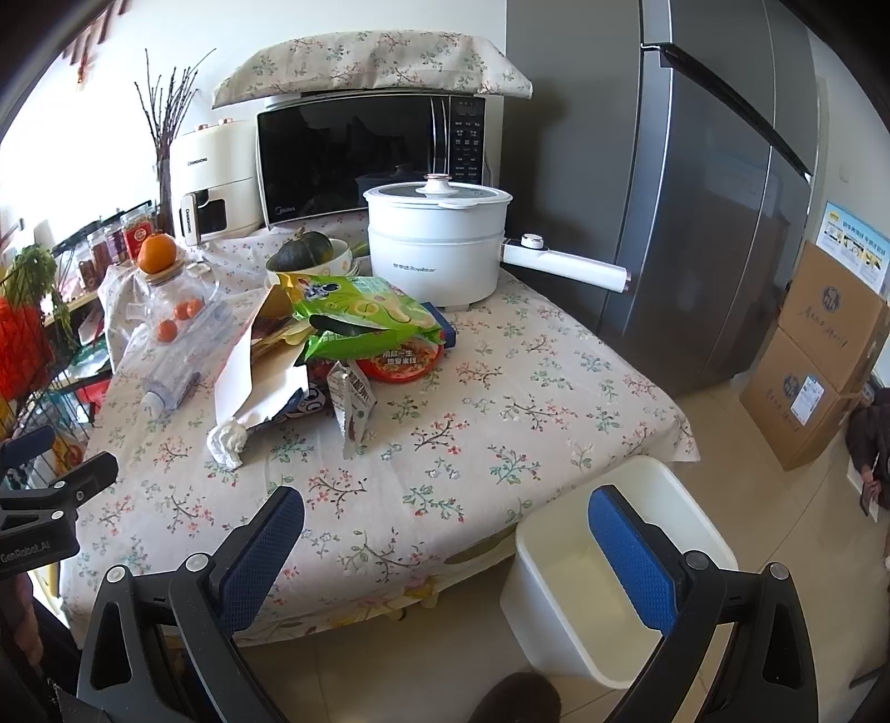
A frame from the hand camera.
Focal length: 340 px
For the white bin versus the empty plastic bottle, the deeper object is the white bin.
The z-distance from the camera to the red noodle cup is 39cm.
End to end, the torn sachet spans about 8cm.
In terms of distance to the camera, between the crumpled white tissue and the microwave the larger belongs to the microwave.
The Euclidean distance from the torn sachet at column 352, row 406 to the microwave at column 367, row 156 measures 52cm.
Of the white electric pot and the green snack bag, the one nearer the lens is the green snack bag.
